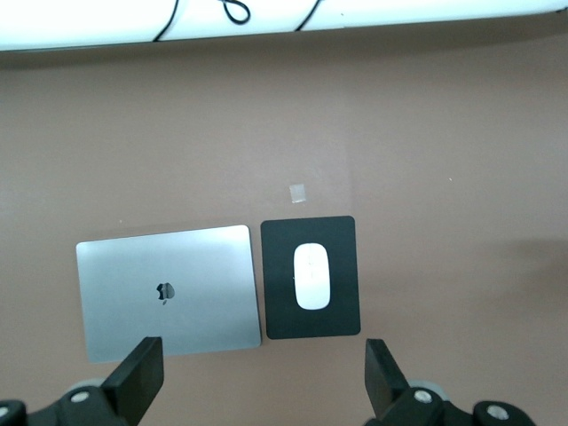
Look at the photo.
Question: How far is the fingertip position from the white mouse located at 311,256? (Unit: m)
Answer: 0.432

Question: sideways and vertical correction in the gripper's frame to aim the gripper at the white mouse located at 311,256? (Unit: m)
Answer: right: 0.051; down: 0.044

